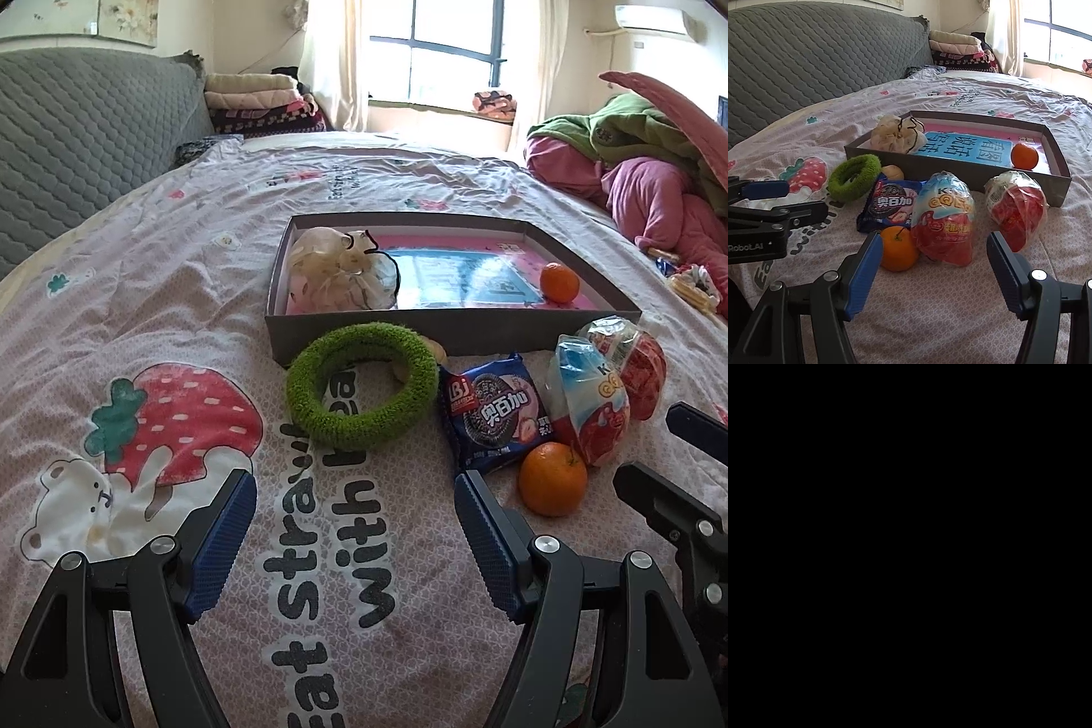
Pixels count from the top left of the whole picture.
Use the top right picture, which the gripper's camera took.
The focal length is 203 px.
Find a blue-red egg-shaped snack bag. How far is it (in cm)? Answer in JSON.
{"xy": [943, 219], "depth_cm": 14.4}
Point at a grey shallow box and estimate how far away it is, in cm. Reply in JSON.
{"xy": [971, 167], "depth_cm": 21.8}
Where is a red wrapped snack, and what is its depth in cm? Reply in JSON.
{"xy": [1017, 208], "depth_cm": 14.7}
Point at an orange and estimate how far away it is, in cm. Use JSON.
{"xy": [1024, 156], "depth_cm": 24.8}
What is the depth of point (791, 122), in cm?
50.7
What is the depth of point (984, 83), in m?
0.89
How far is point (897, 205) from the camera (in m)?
0.19
